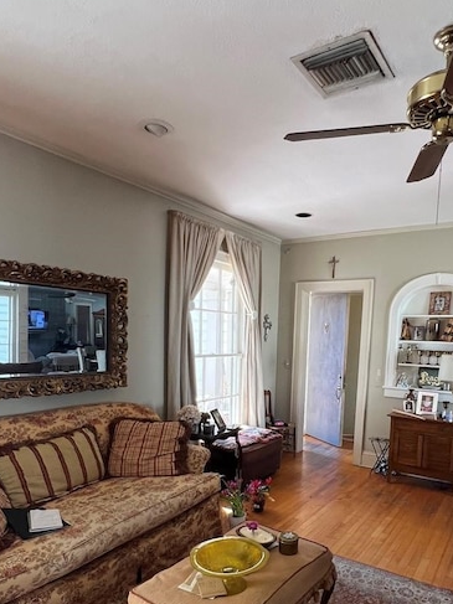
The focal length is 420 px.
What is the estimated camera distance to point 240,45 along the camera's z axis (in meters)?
2.03

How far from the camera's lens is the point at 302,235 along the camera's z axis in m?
5.36

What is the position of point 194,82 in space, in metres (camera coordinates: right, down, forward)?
(-0.14, -1.01, 2.32)

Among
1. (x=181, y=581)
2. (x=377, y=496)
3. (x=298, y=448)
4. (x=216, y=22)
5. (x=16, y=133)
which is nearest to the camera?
(x=181, y=581)

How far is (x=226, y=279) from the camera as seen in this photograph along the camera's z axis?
483cm

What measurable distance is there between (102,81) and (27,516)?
2.26 m

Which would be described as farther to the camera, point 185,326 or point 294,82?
point 185,326

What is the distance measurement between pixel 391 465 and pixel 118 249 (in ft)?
11.2

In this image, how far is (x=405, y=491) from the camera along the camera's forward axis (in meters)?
3.80

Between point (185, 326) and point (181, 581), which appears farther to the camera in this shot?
point (185, 326)

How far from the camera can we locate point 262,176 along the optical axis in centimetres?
346

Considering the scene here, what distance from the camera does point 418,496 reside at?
3.67 m

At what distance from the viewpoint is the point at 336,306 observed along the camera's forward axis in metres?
5.89

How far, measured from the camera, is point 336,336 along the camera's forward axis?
584 centimetres

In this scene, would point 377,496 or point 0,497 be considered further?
point 377,496

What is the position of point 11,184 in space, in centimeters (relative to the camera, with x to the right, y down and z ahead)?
(-135, -68, 301)

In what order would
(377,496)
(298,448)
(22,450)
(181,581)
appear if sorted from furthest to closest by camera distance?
(298,448) → (377,496) → (22,450) → (181,581)

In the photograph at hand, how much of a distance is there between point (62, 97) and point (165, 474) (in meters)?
2.35

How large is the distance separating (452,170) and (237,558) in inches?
117

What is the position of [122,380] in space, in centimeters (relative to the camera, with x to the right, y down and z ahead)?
(-85, 69, 345)

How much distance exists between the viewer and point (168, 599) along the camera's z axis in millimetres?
1447

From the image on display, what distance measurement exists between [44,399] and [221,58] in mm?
2347

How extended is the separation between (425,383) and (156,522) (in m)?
3.38
